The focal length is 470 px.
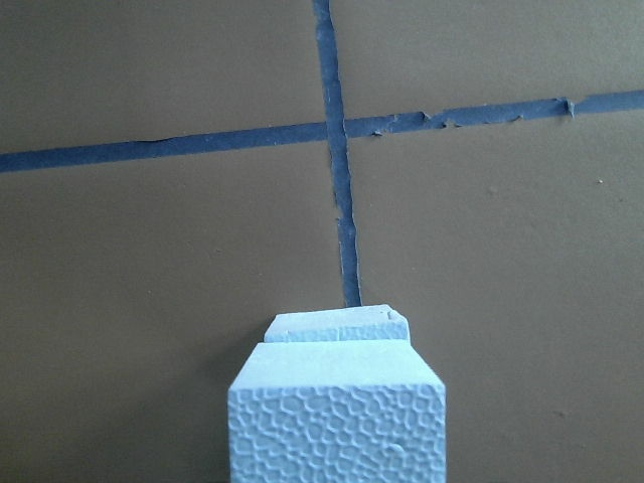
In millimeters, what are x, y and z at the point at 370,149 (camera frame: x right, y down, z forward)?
(26, -51, 251)

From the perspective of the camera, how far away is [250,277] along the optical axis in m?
0.250

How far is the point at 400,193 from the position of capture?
0.825 feet

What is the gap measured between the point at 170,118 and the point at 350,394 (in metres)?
0.182

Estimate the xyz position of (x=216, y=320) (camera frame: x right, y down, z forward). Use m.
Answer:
(-0.056, 0.041, 0.250)

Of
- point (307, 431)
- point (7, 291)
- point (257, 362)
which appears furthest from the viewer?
point (7, 291)

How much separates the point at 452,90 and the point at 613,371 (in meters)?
0.177

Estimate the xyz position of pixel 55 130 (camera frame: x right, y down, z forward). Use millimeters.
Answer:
(-141, -60, 247)

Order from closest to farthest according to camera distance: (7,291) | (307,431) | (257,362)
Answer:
(307,431)
(257,362)
(7,291)

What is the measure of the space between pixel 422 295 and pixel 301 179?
0.090 meters

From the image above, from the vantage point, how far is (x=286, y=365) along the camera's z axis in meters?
0.155

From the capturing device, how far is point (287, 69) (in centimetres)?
24.9

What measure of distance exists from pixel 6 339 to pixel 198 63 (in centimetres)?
17.9

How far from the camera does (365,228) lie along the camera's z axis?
251 mm

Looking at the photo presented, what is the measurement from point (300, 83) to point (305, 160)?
41 millimetres

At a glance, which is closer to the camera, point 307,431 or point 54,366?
point 307,431

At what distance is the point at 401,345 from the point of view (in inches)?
7.06

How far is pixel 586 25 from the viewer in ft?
0.829

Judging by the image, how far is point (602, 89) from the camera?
0.831ft

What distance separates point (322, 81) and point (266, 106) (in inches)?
1.30

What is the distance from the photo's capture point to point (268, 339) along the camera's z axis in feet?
0.629

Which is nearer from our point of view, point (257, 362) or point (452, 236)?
point (257, 362)

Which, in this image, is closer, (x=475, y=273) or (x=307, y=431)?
(x=307, y=431)
